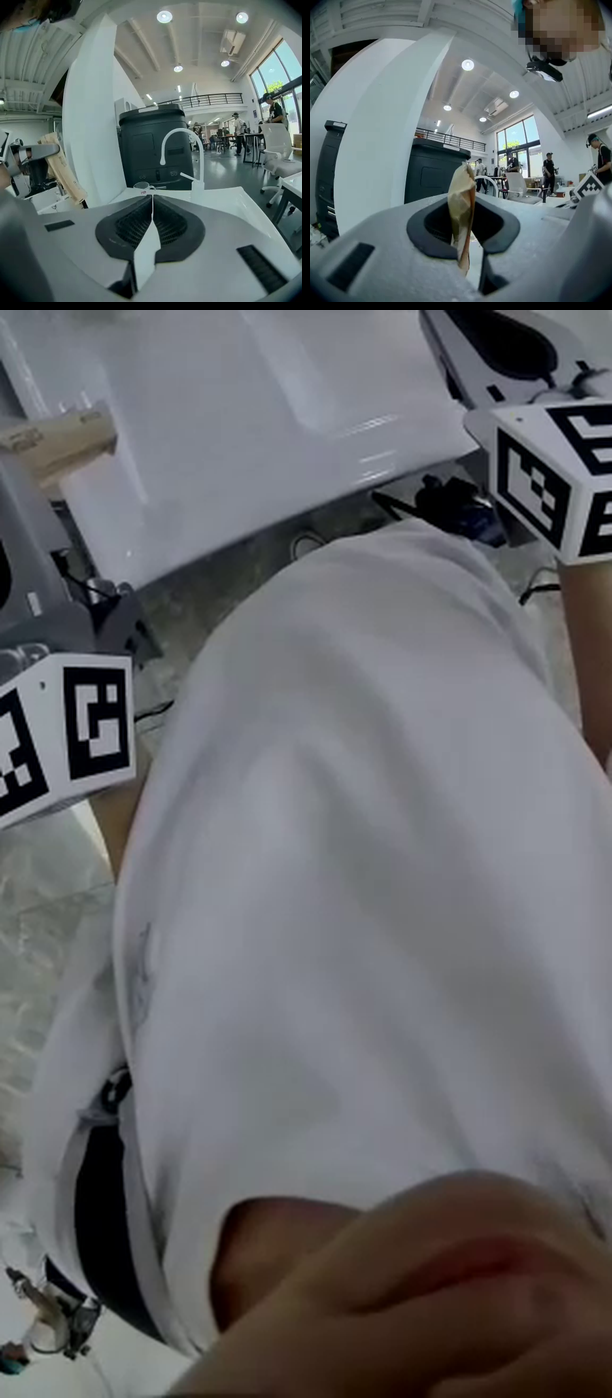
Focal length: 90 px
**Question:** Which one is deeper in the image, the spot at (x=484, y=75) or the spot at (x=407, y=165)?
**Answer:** spot at (x=484, y=75)

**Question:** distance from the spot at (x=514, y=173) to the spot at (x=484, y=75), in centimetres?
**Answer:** 453

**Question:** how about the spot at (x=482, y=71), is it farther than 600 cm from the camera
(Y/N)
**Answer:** N

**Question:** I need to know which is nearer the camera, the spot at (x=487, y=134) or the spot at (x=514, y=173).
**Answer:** spot at (x=514, y=173)

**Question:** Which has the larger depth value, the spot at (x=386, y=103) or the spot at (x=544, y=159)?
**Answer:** spot at (x=544, y=159)

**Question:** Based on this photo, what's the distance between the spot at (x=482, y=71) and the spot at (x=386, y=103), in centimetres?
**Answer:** 488

